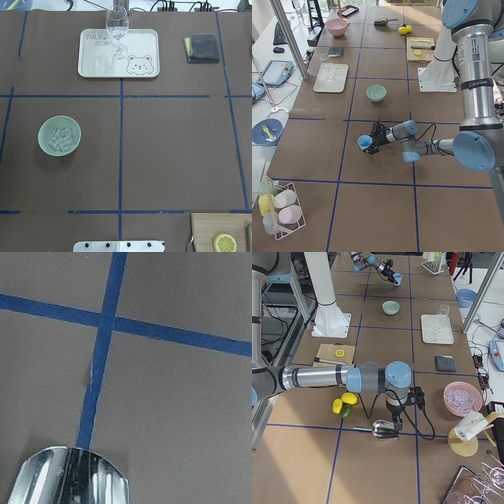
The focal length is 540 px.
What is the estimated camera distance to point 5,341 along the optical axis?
14.45 inches

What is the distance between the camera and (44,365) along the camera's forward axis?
369mm

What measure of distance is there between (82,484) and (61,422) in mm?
45

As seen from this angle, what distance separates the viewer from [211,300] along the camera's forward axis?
384mm

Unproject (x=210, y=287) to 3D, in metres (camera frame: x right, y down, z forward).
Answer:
(0.058, -0.063, 0.385)

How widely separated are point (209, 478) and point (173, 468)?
0.086 ft

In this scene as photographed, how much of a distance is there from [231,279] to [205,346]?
0.05 meters

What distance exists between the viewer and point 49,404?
369mm

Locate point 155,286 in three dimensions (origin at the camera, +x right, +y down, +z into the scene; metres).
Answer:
(0.020, -0.064, 0.380)

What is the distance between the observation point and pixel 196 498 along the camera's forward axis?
37.9 centimetres

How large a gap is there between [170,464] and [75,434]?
69mm

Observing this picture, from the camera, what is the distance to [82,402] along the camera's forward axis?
37.2 centimetres

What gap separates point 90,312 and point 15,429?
0.314 feet

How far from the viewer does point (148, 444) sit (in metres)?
0.38

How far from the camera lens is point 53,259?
1.222ft

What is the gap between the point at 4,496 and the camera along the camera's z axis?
1.194 ft

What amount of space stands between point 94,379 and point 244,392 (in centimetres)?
10.5

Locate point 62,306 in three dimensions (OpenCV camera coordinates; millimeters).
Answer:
(-44, -49, 372)
